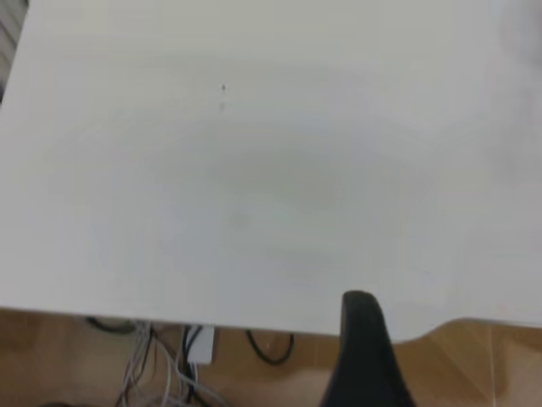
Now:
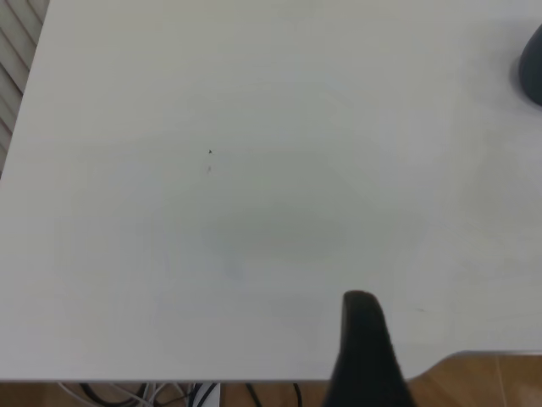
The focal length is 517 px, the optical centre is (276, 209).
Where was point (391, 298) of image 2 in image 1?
[396, 259]
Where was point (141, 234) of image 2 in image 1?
[147, 173]
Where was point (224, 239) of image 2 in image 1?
[232, 185]
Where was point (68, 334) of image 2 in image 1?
[69, 268]
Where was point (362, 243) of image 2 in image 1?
[372, 201]
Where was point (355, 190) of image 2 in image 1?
[370, 145]
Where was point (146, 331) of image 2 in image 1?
[148, 271]
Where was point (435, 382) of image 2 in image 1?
hidden
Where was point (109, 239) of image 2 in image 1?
[114, 175]
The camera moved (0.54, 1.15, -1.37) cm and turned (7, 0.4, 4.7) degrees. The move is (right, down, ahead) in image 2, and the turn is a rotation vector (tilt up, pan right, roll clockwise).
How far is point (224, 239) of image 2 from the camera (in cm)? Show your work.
Same point in image 1: (232, 185)
Lens distortion: small
With the camera's turn undone = (232, 185) rotated by (-7, -0.4, -4.7) degrees = (229, 252)
Shift in y = 252 - 239 = 13 px
Pixels from centre = 252 - 209 = 43 px
Depth = (focal length × move down - pixels from centre × move ahead) / shift = (517 × 1.15 - 43 × (-1.37)) / 13 = (594.55 - (-58.91)) / 13 = 653.46 / 13 = 50.3 cm
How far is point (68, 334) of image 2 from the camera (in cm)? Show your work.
Same point in image 1: (69, 268)
Lens distortion: small
With the camera's turn undone = (69, 268) rotated by (-7, -0.4, -4.7) degrees = (68, 351)
Shift in y = 351 - 334 = 17 px
Pixels from centre = 351 - 209 = 142 px
Depth = (focal length × move down - pixels from centre × move ahead) / shift = (517 × 1.15 - 142 × (-1.37)) / 17 = (594.55 - (-194.54)) / 17 = 789.09 / 17 = 46.4 cm
